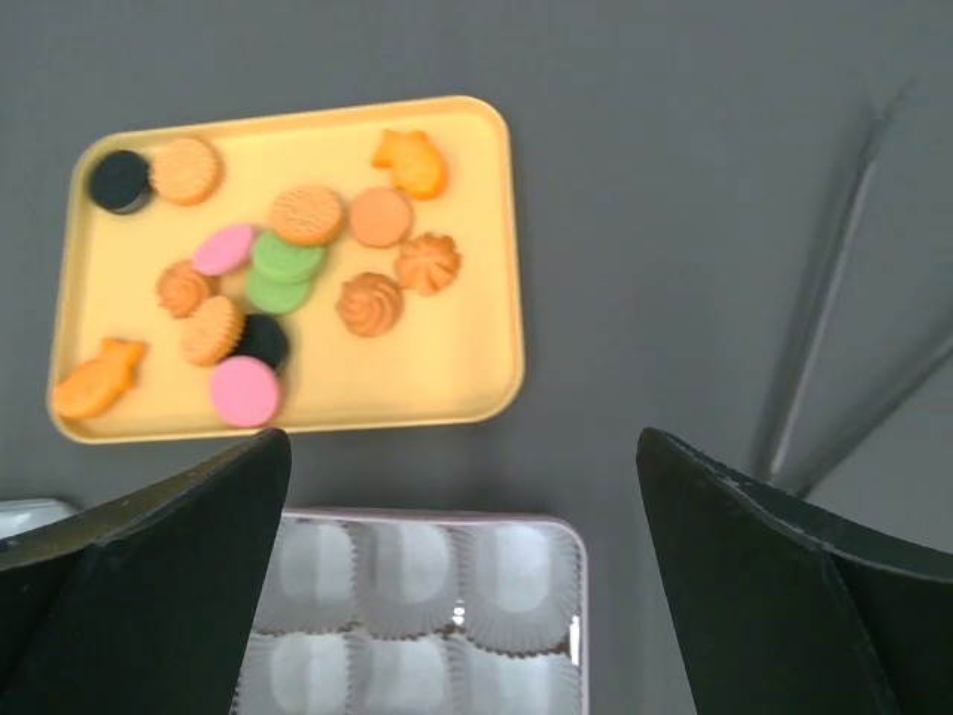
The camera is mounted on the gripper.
Decreasing the gripper's distance from the pink cookie at (243, 386) requires a lateral move to the left.
With the pink cookie at (243, 386) as the reference, the tray at (448, 365) lies to the right in the picture.
For the pink cookie at (243, 386) to get to the fish-shaped orange cookie at (94, 386), it must be dragged across the image to the left.
